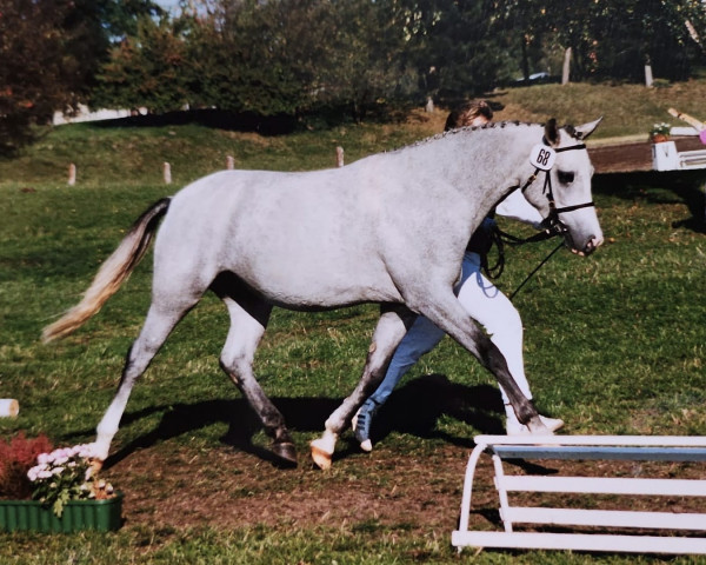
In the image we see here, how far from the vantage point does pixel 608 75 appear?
5900cm

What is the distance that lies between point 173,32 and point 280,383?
39.3m

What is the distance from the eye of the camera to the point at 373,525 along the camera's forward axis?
5812mm

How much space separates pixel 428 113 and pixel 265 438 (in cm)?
4607

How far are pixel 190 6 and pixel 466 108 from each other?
143 ft

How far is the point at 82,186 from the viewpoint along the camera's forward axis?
31.0 meters

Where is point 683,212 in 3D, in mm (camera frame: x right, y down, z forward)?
(7193, -1526, 19453)

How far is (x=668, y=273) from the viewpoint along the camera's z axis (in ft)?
45.2

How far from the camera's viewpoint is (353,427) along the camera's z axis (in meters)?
7.69

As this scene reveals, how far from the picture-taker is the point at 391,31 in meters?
55.8

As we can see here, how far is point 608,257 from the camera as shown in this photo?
16.1 meters

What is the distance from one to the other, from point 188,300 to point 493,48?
54.0 meters

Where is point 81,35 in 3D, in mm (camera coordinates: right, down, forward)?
(-14310, -13006, 47094)

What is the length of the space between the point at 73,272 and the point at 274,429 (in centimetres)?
1489

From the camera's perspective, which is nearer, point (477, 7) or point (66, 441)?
point (66, 441)

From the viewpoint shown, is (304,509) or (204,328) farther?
(204,328)

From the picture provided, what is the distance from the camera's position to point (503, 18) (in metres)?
62.2

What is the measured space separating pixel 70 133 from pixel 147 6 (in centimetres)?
2086

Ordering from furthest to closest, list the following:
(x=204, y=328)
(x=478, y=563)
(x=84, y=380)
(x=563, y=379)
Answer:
1. (x=204, y=328)
2. (x=84, y=380)
3. (x=563, y=379)
4. (x=478, y=563)

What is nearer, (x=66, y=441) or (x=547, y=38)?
(x=66, y=441)

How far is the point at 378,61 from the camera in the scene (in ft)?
170

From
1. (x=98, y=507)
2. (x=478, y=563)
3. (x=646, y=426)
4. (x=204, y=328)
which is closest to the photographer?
(x=478, y=563)

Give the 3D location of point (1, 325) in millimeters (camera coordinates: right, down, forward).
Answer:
(-6210, 759, 15781)
